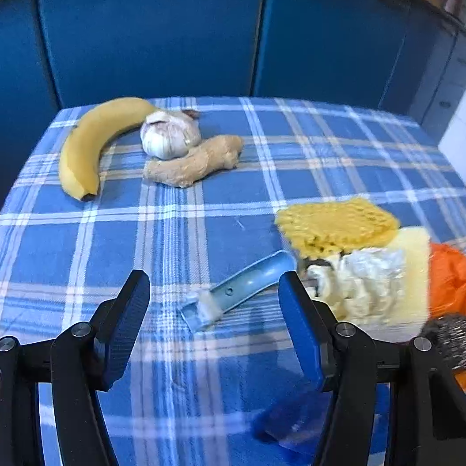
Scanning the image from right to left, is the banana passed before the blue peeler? no
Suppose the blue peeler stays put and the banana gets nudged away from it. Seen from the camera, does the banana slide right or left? left
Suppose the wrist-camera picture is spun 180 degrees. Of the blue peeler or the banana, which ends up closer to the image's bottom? the banana
